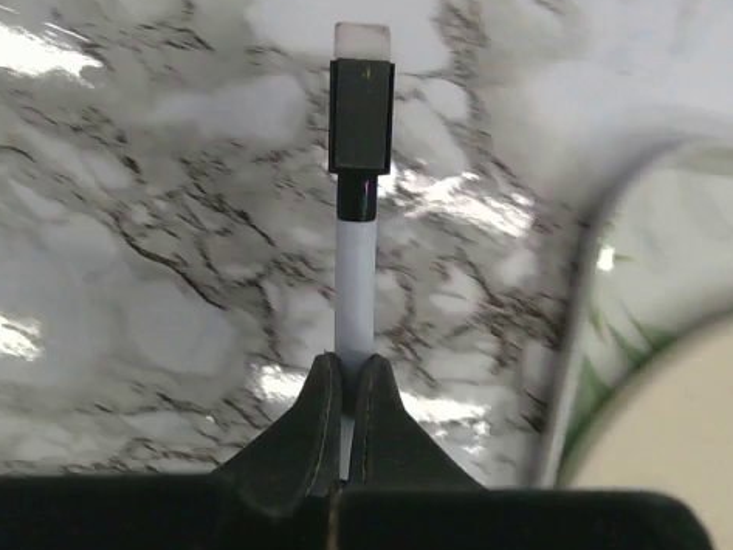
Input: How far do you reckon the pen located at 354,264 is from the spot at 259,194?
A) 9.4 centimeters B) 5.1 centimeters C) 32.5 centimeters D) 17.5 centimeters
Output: B)
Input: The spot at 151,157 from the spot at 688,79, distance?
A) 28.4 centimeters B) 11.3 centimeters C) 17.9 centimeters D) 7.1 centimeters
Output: C)
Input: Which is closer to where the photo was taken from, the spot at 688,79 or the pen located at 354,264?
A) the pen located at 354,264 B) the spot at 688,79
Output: A)
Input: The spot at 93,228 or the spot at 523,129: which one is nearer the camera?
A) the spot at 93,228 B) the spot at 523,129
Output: A)
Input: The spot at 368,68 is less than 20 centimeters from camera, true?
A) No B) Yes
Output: B)
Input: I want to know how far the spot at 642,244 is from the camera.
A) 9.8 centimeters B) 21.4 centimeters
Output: B)
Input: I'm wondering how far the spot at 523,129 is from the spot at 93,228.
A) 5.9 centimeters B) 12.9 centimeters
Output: B)
